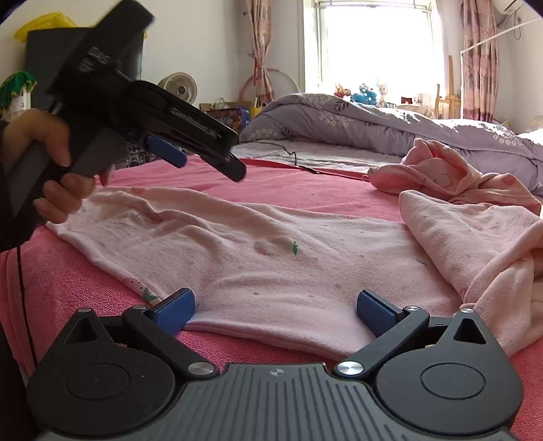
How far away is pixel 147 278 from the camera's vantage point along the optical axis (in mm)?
155

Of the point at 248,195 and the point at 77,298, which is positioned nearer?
the point at 77,298

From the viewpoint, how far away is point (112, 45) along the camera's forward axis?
1.021 metres

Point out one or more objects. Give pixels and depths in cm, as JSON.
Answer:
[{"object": "fan", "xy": [180, 88], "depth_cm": 133.6}, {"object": "pink blanket", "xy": [305, 193], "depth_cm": 37.1}]

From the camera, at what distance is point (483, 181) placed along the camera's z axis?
0.315 m

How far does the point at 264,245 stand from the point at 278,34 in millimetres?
2878

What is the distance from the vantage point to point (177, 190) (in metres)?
0.297

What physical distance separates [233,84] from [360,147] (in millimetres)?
2158

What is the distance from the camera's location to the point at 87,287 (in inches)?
5.61

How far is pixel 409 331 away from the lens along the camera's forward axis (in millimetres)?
72

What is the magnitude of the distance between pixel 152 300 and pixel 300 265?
0.102m

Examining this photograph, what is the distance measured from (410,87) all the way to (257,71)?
171.2cm

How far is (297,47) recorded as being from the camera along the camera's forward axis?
214.8cm

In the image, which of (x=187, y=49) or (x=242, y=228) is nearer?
(x=242, y=228)

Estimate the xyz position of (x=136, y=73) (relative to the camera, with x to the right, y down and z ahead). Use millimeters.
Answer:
(-967, -1101, 1287)

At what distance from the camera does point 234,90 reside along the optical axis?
98.85 inches

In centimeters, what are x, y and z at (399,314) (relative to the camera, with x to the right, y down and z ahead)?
(4.8, 3.2, 8.9)

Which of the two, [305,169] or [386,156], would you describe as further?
[386,156]
